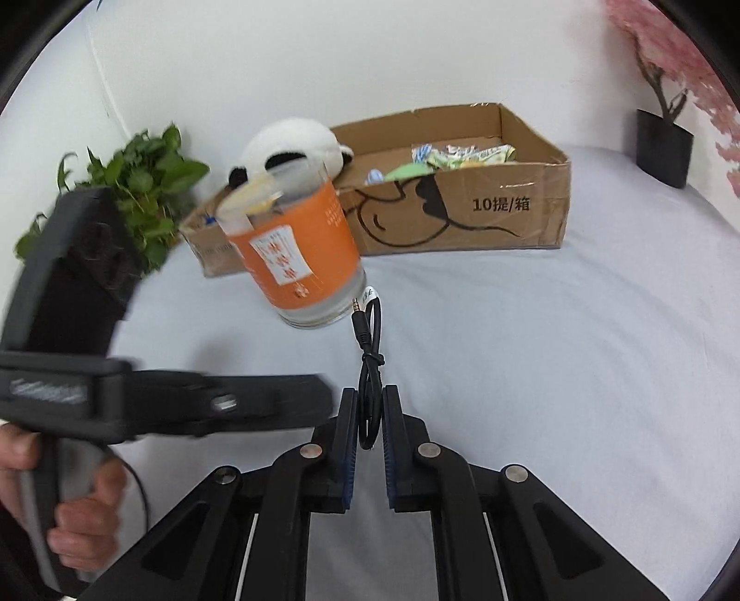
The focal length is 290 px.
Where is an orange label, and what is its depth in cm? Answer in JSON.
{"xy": [301, 255], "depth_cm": 16.3}
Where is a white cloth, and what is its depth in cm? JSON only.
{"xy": [587, 364], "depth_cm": 12.6}
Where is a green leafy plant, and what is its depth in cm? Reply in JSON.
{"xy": [147, 176], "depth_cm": 43.4}
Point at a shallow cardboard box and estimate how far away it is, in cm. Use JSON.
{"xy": [509, 205], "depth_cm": 18.3}
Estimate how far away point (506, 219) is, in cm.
19.2
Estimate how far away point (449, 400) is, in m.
0.141
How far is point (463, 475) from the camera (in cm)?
6.2
